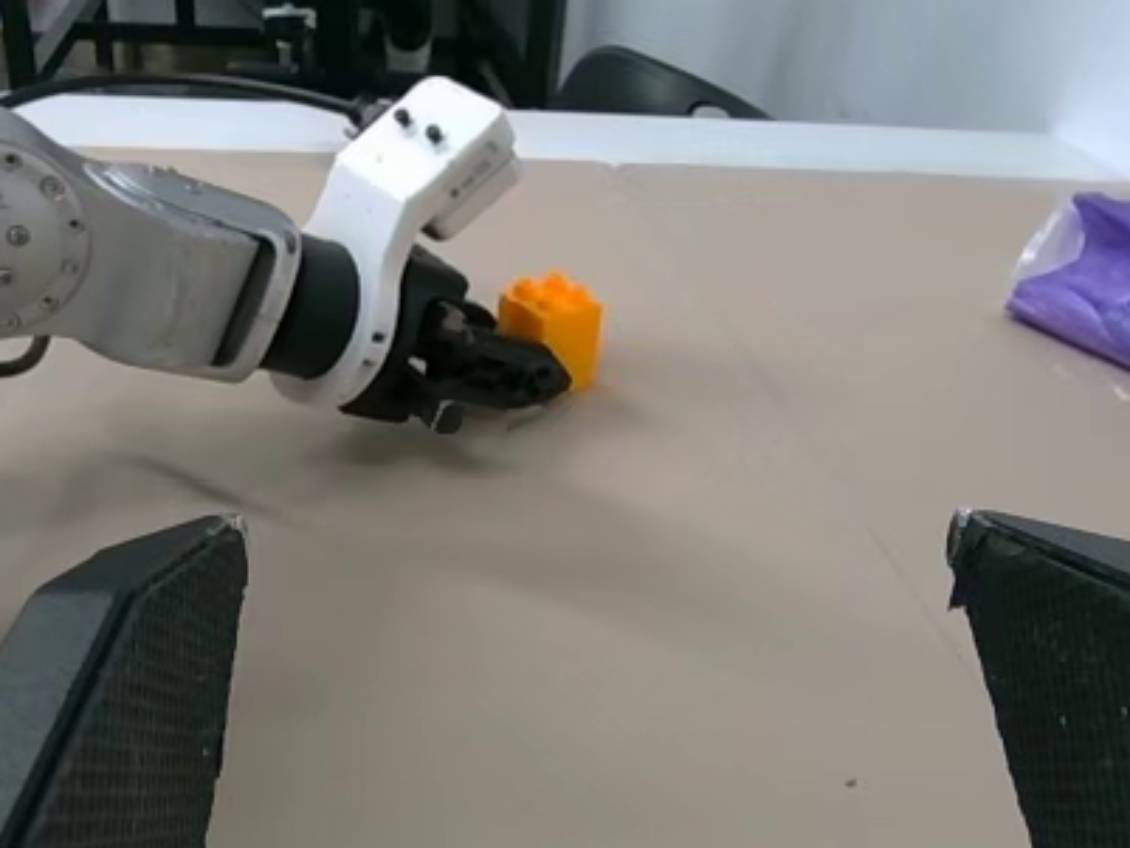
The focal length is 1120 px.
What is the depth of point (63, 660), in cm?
6.9
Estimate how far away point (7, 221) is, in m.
0.277
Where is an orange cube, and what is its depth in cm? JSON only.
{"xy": [553, 311], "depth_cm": 42.1}
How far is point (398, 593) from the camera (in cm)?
33.9
